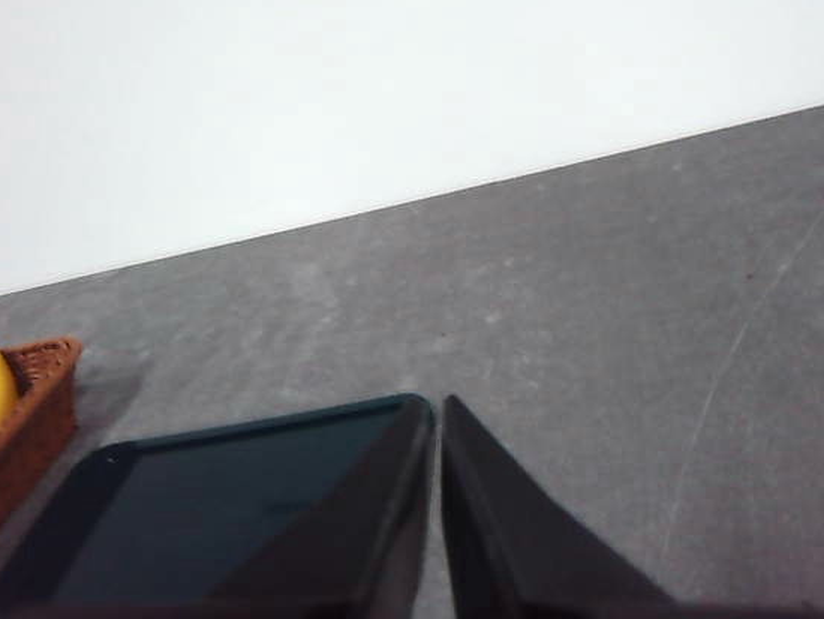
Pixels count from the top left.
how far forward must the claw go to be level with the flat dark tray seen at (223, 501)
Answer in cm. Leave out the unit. 23.1
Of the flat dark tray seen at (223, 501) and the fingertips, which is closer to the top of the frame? the fingertips
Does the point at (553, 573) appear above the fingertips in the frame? no
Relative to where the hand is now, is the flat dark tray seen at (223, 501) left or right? left
